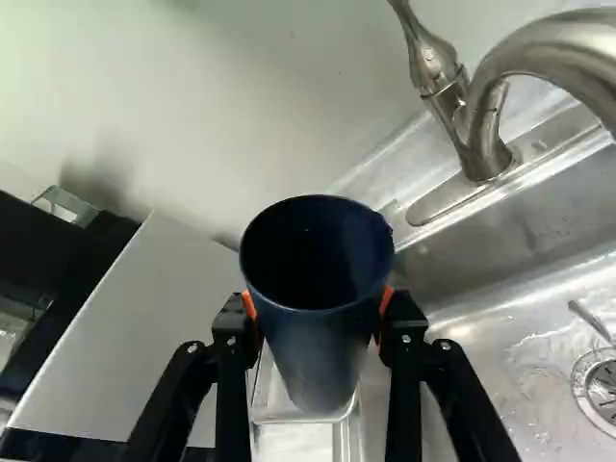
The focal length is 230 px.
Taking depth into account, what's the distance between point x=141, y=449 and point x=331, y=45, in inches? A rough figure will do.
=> distance from point x=141, y=449 to point x=331, y=45 is roughly 17 inches
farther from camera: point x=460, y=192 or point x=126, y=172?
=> Of point x=460, y=192 and point x=126, y=172, the more distant from the viewpoint is point x=126, y=172.
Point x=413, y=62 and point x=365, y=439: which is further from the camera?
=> Comparing point x=365, y=439 and point x=413, y=62, the more distant object is point x=365, y=439.
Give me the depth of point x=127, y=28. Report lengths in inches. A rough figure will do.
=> The distance between the camera and point x=127, y=28 comes out to 12 inches.
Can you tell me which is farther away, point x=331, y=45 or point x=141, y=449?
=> In terms of distance to the camera, between point x=331, y=45 and point x=141, y=449 the larger belongs to point x=331, y=45.
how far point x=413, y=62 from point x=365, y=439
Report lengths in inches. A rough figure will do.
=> As the crow flies, point x=413, y=62 to point x=365, y=439 is 17 inches.
